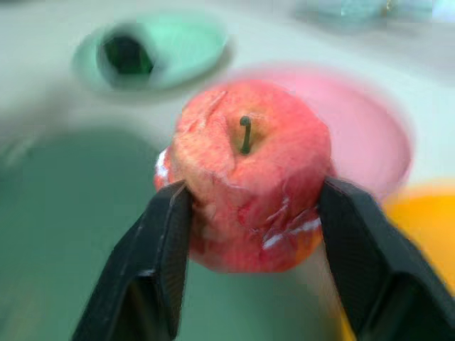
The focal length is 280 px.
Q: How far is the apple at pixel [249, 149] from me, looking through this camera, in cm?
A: Roughly 9.5 centimeters
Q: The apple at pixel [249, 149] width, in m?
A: Roughly 0.063 meters
